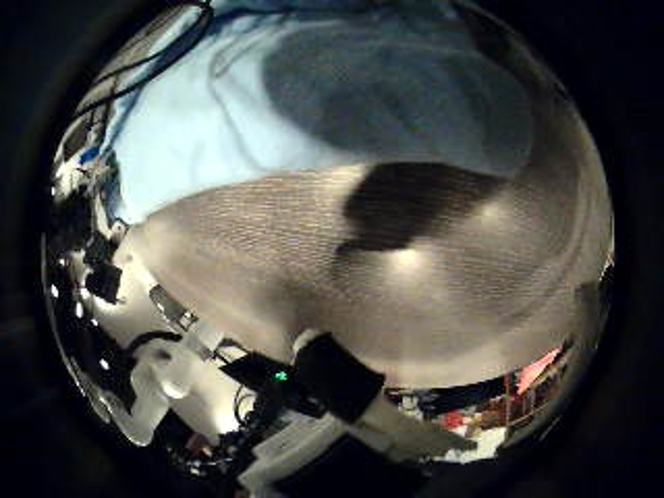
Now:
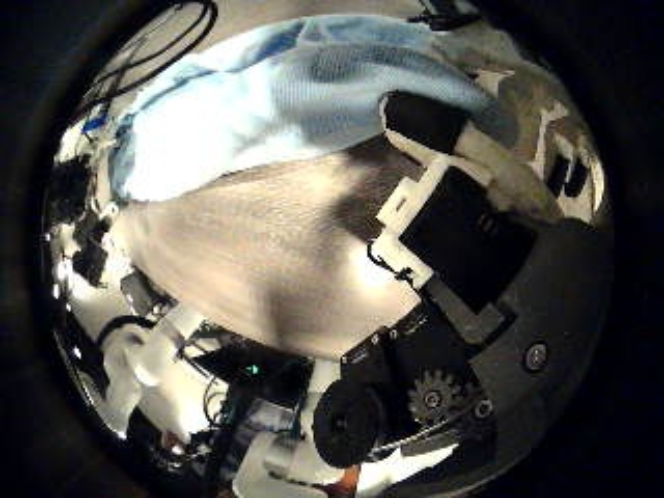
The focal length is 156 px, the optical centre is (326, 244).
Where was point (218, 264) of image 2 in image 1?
[220, 296]
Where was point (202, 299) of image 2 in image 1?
[217, 322]
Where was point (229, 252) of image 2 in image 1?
[225, 286]
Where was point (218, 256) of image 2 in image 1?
[217, 289]
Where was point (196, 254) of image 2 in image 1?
[197, 283]
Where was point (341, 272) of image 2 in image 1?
[368, 321]
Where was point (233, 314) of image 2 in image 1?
[249, 339]
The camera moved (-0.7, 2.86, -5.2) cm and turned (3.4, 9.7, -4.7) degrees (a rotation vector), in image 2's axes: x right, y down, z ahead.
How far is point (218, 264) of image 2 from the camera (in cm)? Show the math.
Same point in image 1: (220, 296)
Lens distortion: too large to triangulate
Depth ≈ 17.1 cm
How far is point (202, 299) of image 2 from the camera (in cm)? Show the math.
Same point in image 1: (217, 322)
Lens distortion: too large to triangulate
Depth ≈ 22.6 cm
